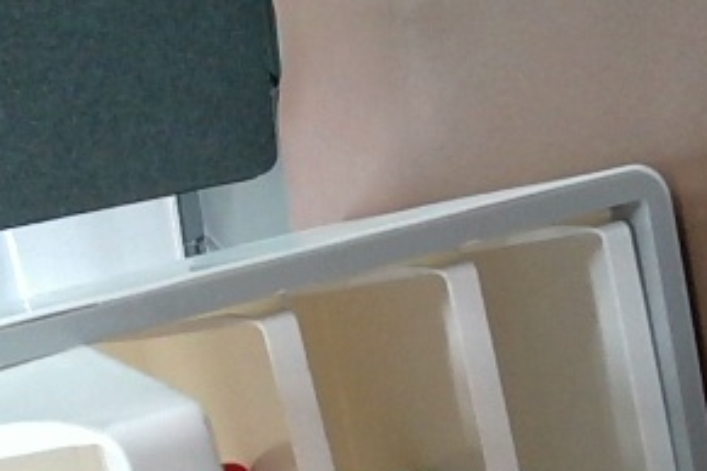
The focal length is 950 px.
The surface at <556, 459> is 48 millimetres above the tabletop.
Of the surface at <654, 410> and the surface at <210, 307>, the surface at <654, 410> is lower.
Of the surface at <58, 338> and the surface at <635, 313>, the surface at <635, 313> is lower.
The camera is 241 millimetres above the tabletop.
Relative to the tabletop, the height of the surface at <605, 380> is 26 millimetres.
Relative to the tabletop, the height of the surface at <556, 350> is 42 millimetres.
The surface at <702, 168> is 0 millimetres above the tabletop.
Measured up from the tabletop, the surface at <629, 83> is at 0 millimetres.
